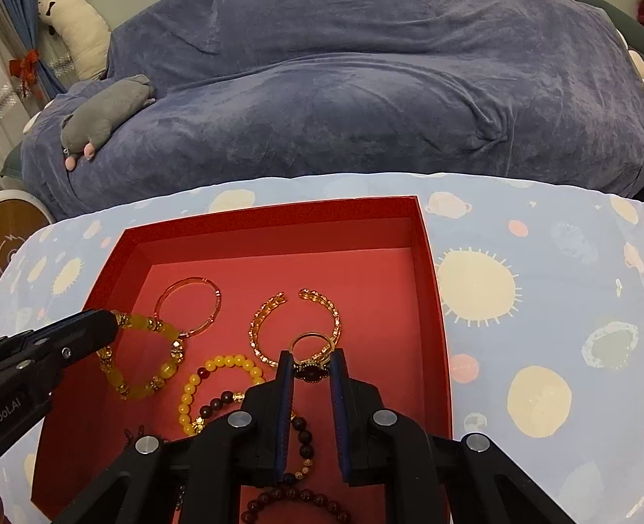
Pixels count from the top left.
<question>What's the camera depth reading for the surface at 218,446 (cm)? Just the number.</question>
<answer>6.2</answer>
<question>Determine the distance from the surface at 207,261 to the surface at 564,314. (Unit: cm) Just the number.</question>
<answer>28.8</answer>
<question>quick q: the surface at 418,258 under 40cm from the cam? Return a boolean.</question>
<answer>true</answer>
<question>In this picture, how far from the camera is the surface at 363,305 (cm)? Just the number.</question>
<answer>19.7</answer>
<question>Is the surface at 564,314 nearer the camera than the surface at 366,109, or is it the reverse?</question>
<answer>surface at 564,314</answer>
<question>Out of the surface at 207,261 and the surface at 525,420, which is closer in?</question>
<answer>surface at 525,420</answer>
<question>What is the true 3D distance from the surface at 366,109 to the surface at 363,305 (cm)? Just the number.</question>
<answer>56.2</answer>
